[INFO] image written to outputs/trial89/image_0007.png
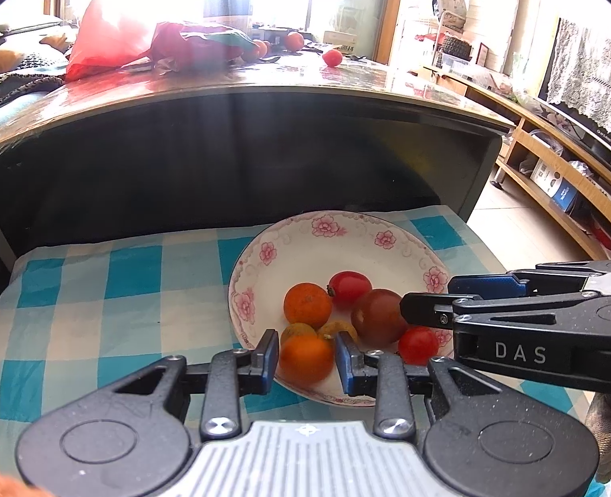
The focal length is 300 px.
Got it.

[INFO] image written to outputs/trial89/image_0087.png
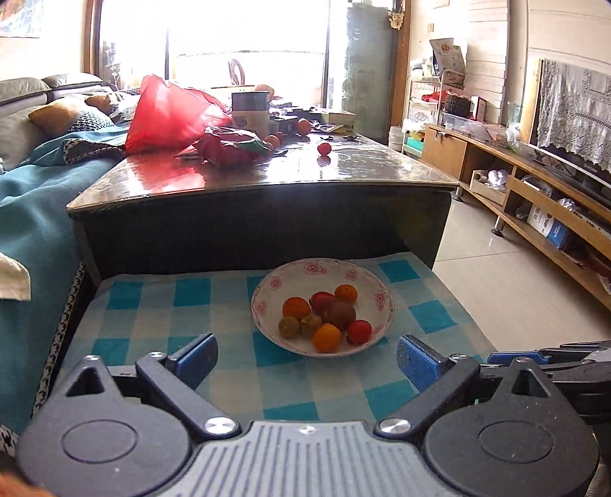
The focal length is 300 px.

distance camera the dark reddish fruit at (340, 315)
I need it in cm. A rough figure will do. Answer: 34 cm, roughly.
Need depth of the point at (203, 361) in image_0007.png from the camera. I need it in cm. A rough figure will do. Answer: I'd say 20 cm.
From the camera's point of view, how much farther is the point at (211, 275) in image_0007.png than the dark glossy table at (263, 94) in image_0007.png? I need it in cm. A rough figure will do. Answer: Close to 4 cm.
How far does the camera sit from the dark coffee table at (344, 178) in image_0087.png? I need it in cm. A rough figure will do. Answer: Close to 43 cm.
